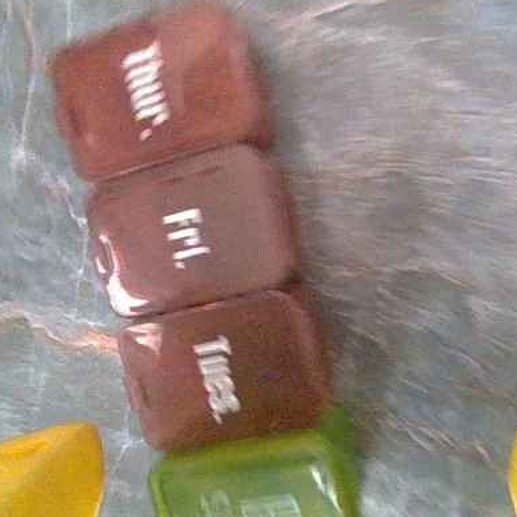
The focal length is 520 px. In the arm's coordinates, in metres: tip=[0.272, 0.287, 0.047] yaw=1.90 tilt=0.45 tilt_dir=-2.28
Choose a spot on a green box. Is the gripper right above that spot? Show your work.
Green box: pixel (255, 505)
Where the gripper would land: (319, 431)
Gap right in the image ≈ -0.011 m
Gap up in the image ≈ -0.015 m
Image right, in the arm's axes = (cos(yaw), sin(yaw)) = (cos(1.90), sin(1.90)) = (-0.323, 0.946)
Image up, in the arm's axes = (-sin(yaw), cos(yaw)) = (-0.946, -0.323)
Move = gap right × image right + gap up × image up = -0.011 × (-0.323, 0.946) + (-0.015) × (-0.946, -0.323) = (0.018, -0.006) m
New position = tip + move = (0.272, 0.287) + (0.018, -0.006) = (0.290, 0.281) m
Distance to move = √(0.018² + (-0.006)²) = 0.019 m
Lined up (within 0.02 m)? 0.019 < 0.02, so yes
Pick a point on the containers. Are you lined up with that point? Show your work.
Containers: pixel (201, 285)
Where the gripper would land: (319, 431)
Gap right in the image ≈ -0.023 m
Gap up in the image ≈ 0.029 m
Image right, in the arm's axes = (cos(yaw), sin(yaw)) = (cos(1.90), sin(1.90)) = (-0.323, 0.946)
Image up, in the arm's axes = (-sin(yaw), cos(yaw)) = (-0.946, -0.323)
Move = gap right × image right + gap up × image up = -0.023 × (-0.323, 0.946) + 0.029 × (-0.946, -0.323) = (-0.020, -0.031) m
New position = tip + move = (0.272, 0.287) + (-0.020, -0.031) = (0.252, 0.256) m
Distance to move = √((-0.020)² + (-0.031)²) = 0.037 m
Lined up (within 0.02 m)? 0.037 ≥ 0.02, so no
